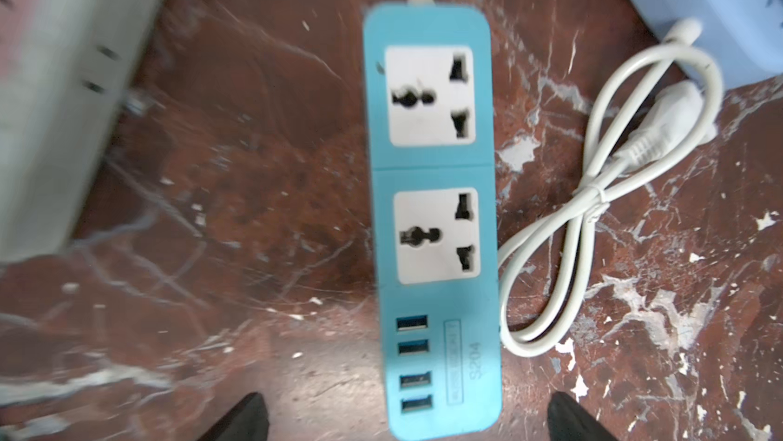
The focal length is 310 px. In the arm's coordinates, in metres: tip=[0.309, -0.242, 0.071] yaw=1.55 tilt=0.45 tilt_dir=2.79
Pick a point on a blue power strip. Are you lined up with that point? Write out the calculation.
Blue power strip: pixel (441, 349)
Where the gripper would land: (392, 366)
Error right in the picture ≈ 0.020 m
Error up in the picture ≈ 0.005 m
Picture right, in the arm's axes = (cos(yaw), sin(yaw)) = (cos(1.55), sin(1.55)) = (0.021, 1.000)
Picture up, in the arm's axes = (-sin(yaw), cos(yaw)) = (-1.000, 0.021)
Move = error right × picture right + error up × picture up = 0.020 × (0.021, 1.000) + 0.005 × (-1.000, 0.021) = (-0.005, 0.020) m
Target = tip + move = (0.309, -0.242) + (-0.005, 0.020) = (0.304, -0.222) m
Length of the move = √((-0.005)² + 0.020²) = 0.021 m
Lined up (within 0.02 m)? 0.021 ≥ 0.02, so no
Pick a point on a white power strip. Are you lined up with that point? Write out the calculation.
White power strip: pixel (51, 103)
Where the gripper would land: (392, 366)
Error right in the picture ≈ -0.114 m
Error up in the picture ≈ 0.092 m
Picture right, in the arm's axes = (cos(yaw), sin(yaw)) = (cos(1.55), sin(1.55)) = (0.021, 1.000)
Picture up, in the arm's axes = (-sin(yaw), cos(yaw)) = (-1.000, 0.021)
Move = error right × picture right + error up × picture up = -0.114 × (0.021, 1.000) + 0.092 × (-1.000, 0.021) = (-0.094, -0.112) m
Target = tip + move = (0.309, -0.242) + (-0.094, -0.112) = (0.215, -0.354) m
Length of the move = √((-0.094)² + (-0.112)²) = 0.146 m
Lined up (within 0.02 m)? 0.146 ≥ 0.02, so no
